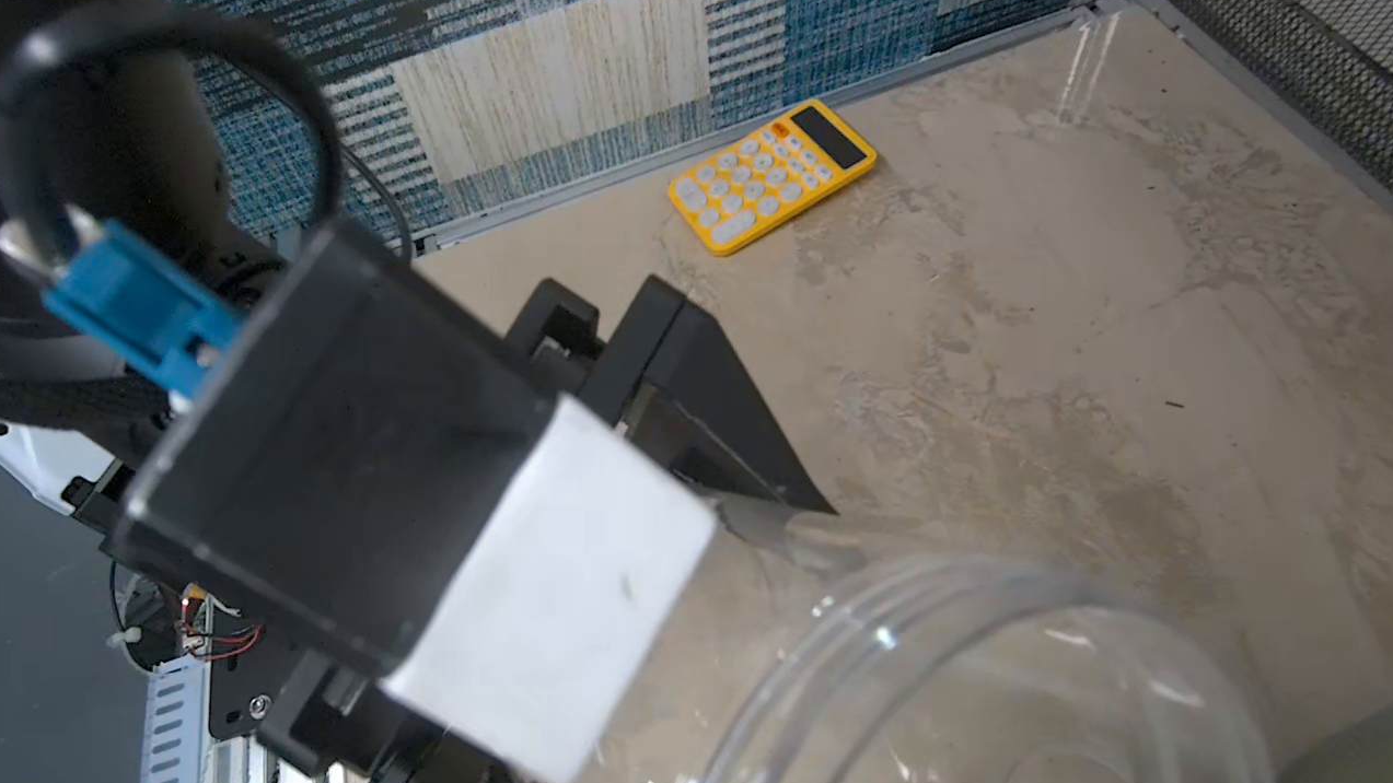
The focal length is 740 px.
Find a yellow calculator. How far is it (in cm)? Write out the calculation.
Pixel: (788, 163)
Edge pixels: (691, 223), (850, 127)
Apparent size = sqrt((850 - 691)**2 + (223 - 127)**2) = 186 px
Actual size ~ 14.0 cm
Depth = focal length * actual size / apparent size = 740 * 14.0 / 186 = 55.7 cm
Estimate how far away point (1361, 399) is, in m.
0.412
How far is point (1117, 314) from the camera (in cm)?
46.6
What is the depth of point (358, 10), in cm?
54.3
